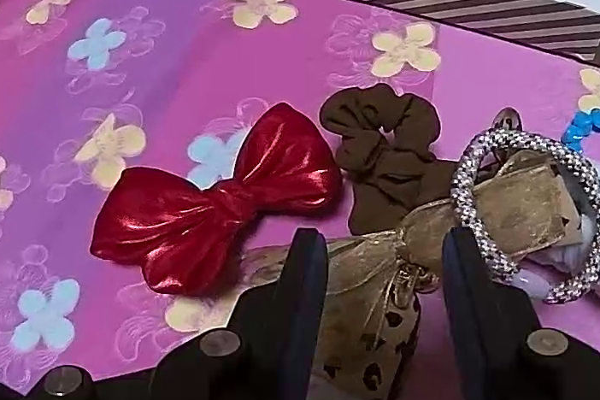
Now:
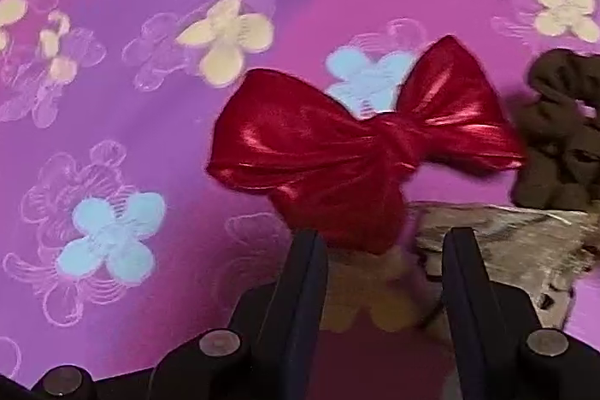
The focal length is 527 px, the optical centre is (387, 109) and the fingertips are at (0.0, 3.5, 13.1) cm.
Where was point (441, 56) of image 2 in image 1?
[270, 123]
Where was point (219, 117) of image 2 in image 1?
[99, 213]
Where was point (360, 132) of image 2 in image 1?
[199, 203]
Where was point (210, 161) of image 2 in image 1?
[91, 248]
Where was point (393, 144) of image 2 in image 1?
[222, 207]
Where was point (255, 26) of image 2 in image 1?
[130, 135]
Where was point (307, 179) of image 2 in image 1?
[161, 247]
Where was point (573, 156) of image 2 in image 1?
[386, 181]
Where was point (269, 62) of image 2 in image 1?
[140, 161]
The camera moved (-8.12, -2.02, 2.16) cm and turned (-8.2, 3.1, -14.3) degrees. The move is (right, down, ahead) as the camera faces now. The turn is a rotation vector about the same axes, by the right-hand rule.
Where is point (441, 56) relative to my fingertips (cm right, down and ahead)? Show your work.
Match in image 1: (270, 123)
Lens distortion: small
With the camera's turn undone = (270, 123) rotated by (8.2, -3.1, 14.3) degrees = (248, 14)
Shift in x = 248 - 441 = -193 px
Pixels from centre = 248 - 387 = -139 px
Depth = (focal length * move right - pixels from centre * move ahead) / shift = (527 * (-8.12) - (-139) * 2.16) / (-193) = (-4279.24 - (-300.24)) / (-193) = -3979 / (-193) = 20.6 cm
Right of the camera = (x - centre x) * depth / focal length = (441 - 387) * 20.6 / 527 = 2.1 cm
Down from the camera = (y - centre y) * depth / focal length = (56 - 109) * 20.6 / 527 = -2.1 cm
Offset = (right, down, depth) - fingertips = (2.1, -2.1, 20.6) - (0.0, 3.5, 13.1) = (2.1, -5.6, 7.5) cm
Between the fingers? no
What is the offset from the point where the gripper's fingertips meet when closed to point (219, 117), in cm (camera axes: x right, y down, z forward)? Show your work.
Match in image 1: (99, 213)
Lens distortion: too large to triangulate
Depth ≈ 17.4 cm
Right of the camera ≈ -5.8 cm
Down from the camera ≈ 0.3 cm
Offset = (right, down, depth) - fingertips = (-5.8, 0.3, 17.4) - (0.0, 3.5, 13.1) = (-5.8, -3.2, 4.3) cm
Between the fingers? no
